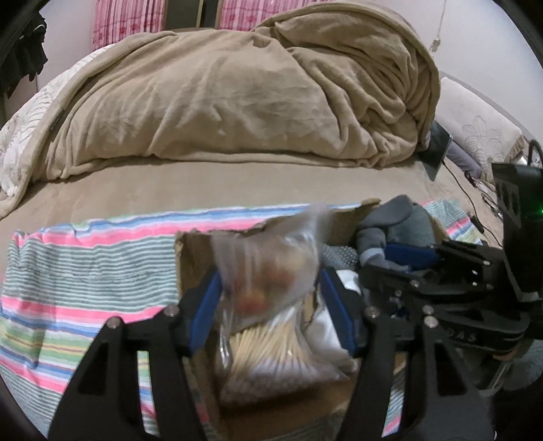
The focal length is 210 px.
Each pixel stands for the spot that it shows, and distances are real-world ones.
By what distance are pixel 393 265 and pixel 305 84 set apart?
313 mm

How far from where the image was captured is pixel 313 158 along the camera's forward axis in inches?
14.88

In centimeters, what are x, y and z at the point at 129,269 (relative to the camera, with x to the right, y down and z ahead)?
(-13.0, 4.6, 15.7)

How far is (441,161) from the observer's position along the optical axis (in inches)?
18.43

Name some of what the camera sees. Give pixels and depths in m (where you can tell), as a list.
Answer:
- striped cloth (85, 271)
- torn cardboard box (190, 258): 0.127 m
- dark tablet (438, 153): 0.491 m
- bunched beige blanket (238, 88): 0.273 m
- clear plastic bag (268, 268)

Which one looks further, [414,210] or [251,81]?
[251,81]

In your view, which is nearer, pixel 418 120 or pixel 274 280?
pixel 274 280

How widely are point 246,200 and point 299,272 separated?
175 millimetres

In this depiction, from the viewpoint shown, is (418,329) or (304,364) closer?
(418,329)

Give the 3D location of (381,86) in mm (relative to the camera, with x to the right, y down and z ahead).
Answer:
(232, -279, 323)

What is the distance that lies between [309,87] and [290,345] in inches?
14.51

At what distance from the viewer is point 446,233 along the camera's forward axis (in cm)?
17.0

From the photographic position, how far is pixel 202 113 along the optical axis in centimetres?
26.8

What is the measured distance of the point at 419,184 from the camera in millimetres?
457

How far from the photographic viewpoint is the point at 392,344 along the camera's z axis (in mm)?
54

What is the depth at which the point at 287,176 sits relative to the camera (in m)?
0.335

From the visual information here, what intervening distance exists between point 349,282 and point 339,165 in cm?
30.2

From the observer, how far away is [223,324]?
0.111 metres
